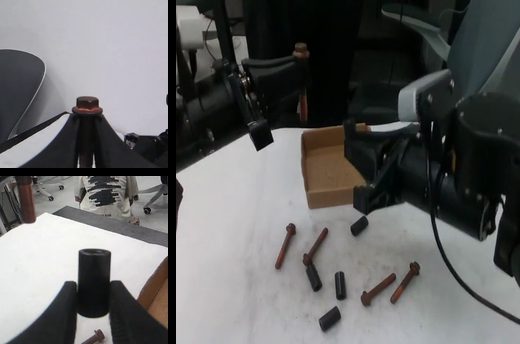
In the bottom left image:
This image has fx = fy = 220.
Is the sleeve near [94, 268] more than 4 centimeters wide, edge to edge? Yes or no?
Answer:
no
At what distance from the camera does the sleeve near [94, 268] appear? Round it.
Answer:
around 11 centimeters
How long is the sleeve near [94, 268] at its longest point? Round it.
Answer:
around 3 centimeters
